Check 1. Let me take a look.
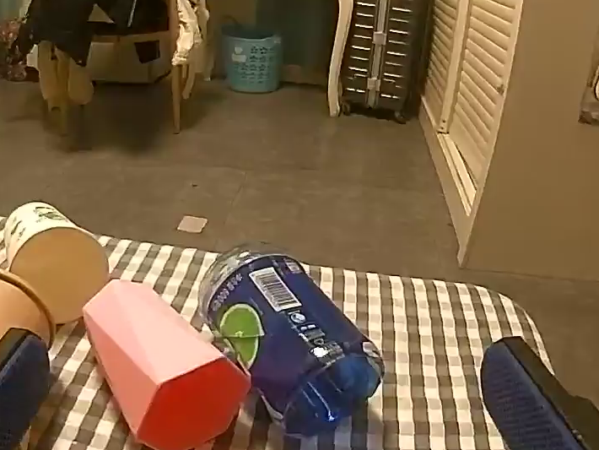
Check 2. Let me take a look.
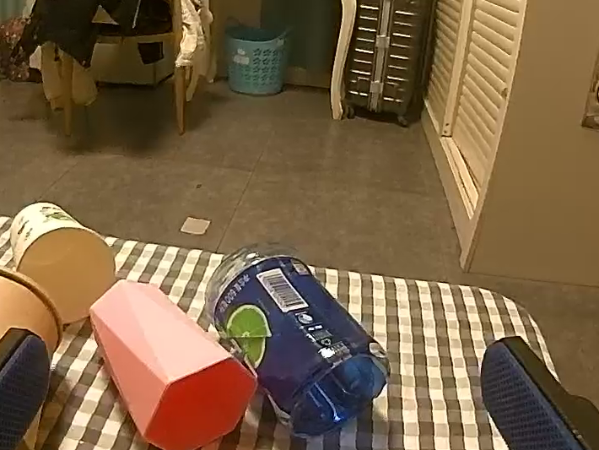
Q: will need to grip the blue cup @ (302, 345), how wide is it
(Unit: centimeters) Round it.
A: 6 cm.
